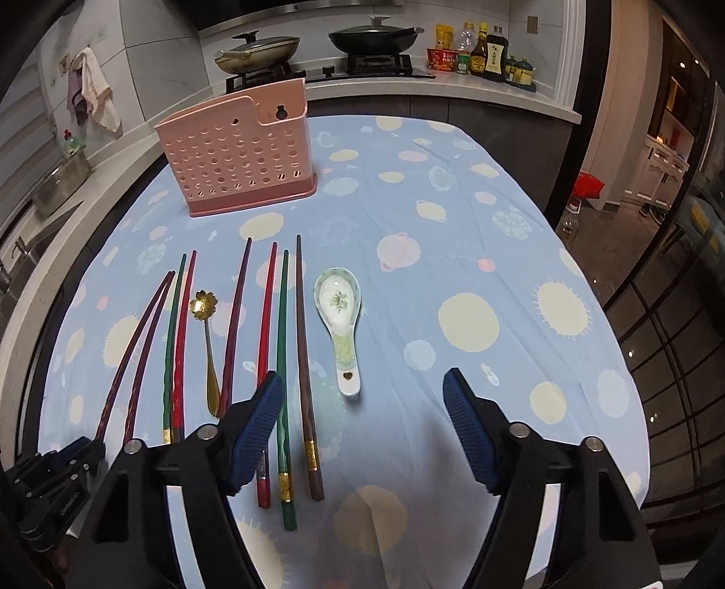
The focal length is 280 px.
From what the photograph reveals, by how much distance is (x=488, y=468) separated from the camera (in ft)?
0.215

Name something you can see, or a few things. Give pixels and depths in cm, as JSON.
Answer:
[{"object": "brown chopstick", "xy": [304, 354], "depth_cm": 20.0}, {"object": "pink holder", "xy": [238, 152], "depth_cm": 26.4}]

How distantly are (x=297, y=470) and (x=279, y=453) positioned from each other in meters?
0.016

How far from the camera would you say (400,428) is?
0.554ft

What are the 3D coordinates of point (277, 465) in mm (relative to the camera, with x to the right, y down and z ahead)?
(-56, 104, 154)

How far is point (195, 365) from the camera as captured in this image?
19.8 cm

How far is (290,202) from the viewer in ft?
1.056

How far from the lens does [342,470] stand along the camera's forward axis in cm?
15.4

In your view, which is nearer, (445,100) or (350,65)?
(445,100)

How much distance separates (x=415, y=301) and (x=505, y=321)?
78 mm

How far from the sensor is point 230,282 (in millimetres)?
249

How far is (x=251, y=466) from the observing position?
0.242 ft

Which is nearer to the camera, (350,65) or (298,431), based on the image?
(298,431)

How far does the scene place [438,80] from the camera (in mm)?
624

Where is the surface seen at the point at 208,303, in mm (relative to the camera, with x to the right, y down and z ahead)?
(-141, -1, 227)

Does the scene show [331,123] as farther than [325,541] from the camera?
Yes

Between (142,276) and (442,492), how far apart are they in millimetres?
372

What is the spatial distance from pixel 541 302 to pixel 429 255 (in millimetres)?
117
